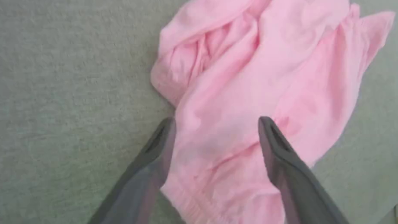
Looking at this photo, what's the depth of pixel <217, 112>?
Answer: 13.8cm.
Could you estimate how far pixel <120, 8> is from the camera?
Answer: 15.5cm.
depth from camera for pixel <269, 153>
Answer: 8.6cm.
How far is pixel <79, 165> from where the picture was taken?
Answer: 12.3cm.
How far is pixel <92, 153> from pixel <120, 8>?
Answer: 10.5cm.
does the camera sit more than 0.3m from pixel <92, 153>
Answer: No.
